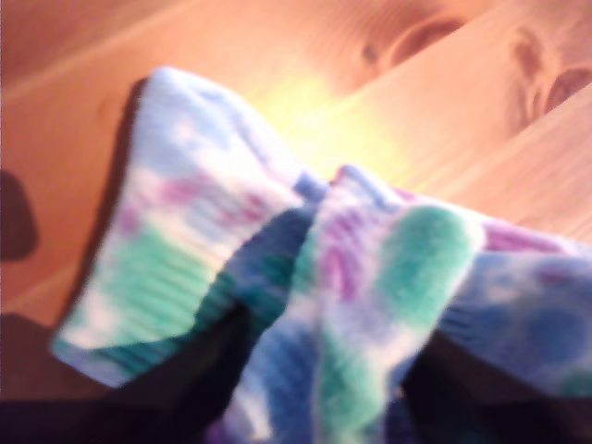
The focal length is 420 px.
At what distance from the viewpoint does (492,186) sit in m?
0.163

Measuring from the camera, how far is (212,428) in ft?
0.332

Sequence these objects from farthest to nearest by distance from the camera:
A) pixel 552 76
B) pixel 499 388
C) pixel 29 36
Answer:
pixel 552 76 → pixel 29 36 → pixel 499 388

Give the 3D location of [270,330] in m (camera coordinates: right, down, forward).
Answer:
(-0.009, 0.026, 0.108)

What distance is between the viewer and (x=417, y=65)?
0.481ft

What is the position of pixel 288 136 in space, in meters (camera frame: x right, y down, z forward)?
(-0.006, -0.030, 0.136)

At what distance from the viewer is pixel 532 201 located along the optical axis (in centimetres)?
17.0

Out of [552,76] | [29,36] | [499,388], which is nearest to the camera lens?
[499,388]

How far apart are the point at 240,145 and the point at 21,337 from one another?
8.3 centimetres

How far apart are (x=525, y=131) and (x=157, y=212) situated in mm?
140

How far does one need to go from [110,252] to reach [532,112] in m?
0.159

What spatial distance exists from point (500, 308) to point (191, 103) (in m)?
0.108

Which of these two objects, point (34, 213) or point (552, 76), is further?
point (552, 76)

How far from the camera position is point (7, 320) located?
11.8 cm

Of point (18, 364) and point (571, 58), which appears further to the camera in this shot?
point (571, 58)

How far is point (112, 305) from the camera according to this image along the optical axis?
113 millimetres

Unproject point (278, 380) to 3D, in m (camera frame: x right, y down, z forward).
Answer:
(-0.007, 0.037, 0.103)

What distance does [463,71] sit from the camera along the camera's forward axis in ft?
0.501

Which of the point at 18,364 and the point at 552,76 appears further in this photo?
the point at 552,76

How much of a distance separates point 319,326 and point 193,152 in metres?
0.057

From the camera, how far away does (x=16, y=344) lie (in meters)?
0.119

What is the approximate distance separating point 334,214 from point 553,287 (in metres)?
0.070

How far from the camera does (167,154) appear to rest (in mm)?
113
